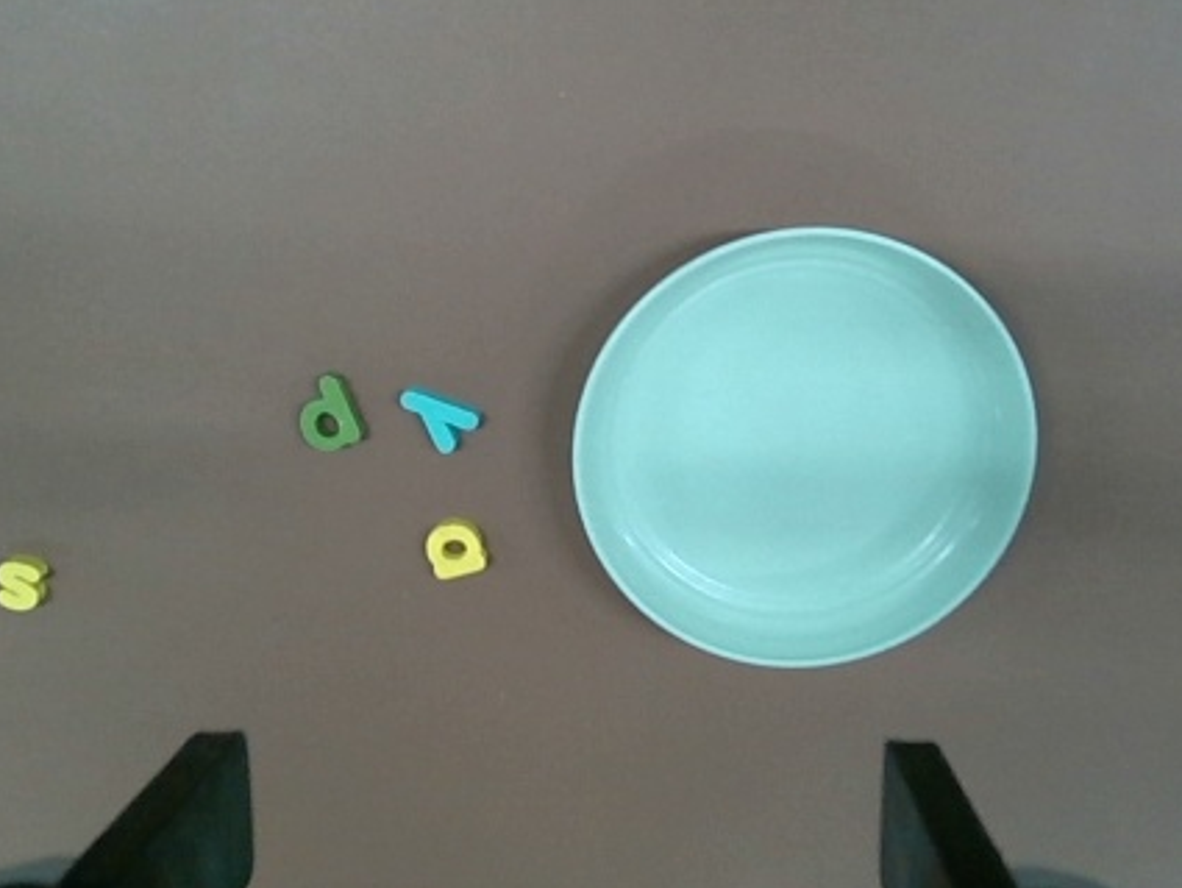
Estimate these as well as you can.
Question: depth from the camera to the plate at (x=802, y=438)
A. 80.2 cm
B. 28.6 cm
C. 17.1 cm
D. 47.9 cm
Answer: D. 47.9 cm

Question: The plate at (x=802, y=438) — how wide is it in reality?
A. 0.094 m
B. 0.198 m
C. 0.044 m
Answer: B. 0.198 m

